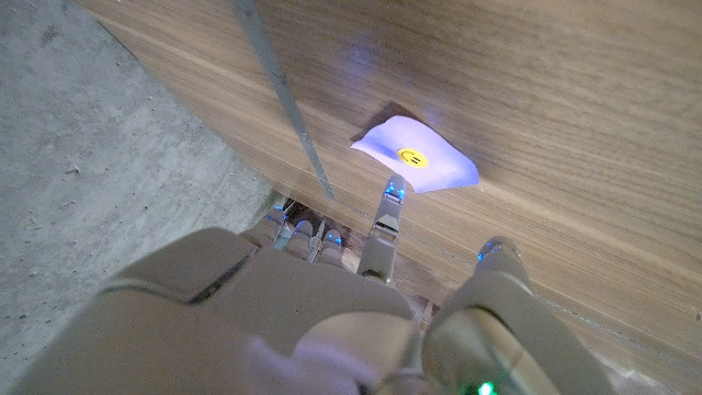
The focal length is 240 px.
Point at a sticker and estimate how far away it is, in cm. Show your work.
Pixel: (410, 155)
Edges: (397, 152), (427, 163)
Apparent size = √((427 - 397)² + (163 - 152)²) = 32 px
Actual size ≈ 2.4 cm
Distance from the camera = focal length × actual size / apparent size = 240 × 2.4 / 32 = 18.0 cm
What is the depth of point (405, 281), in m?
0.641
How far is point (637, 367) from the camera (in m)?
0.521
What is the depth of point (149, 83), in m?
0.315
